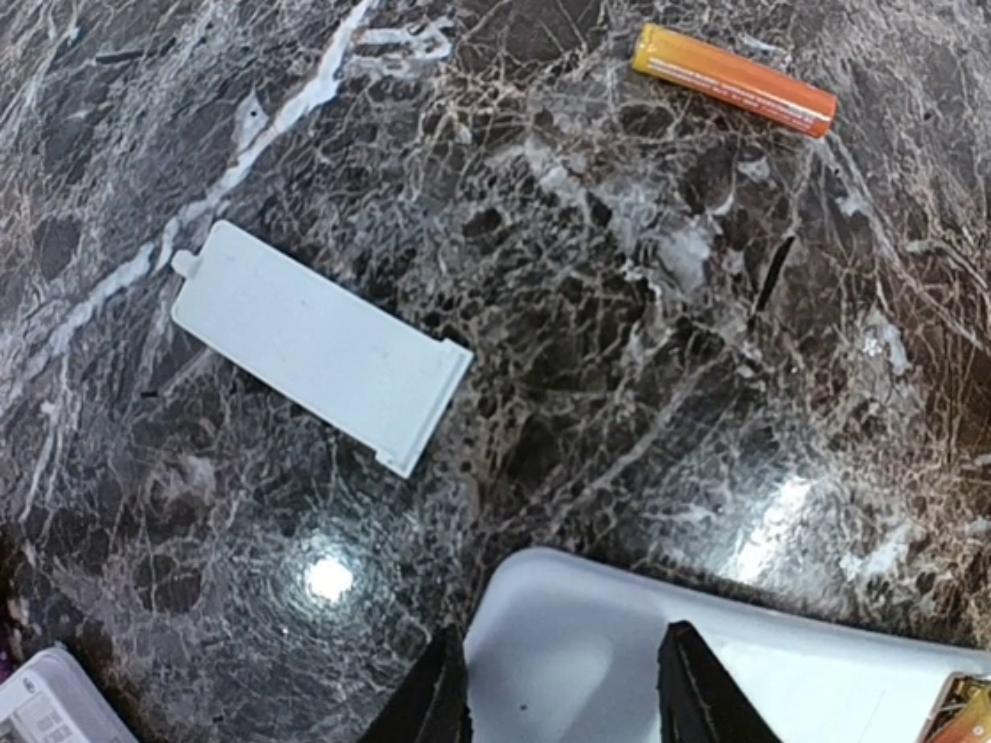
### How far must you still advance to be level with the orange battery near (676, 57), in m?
Approximately 0.059 m.

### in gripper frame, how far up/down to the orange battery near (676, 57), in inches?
3.6 in up.

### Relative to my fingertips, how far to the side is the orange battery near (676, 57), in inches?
0.8 in to the right.

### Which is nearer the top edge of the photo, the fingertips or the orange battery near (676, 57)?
The orange battery near (676, 57).

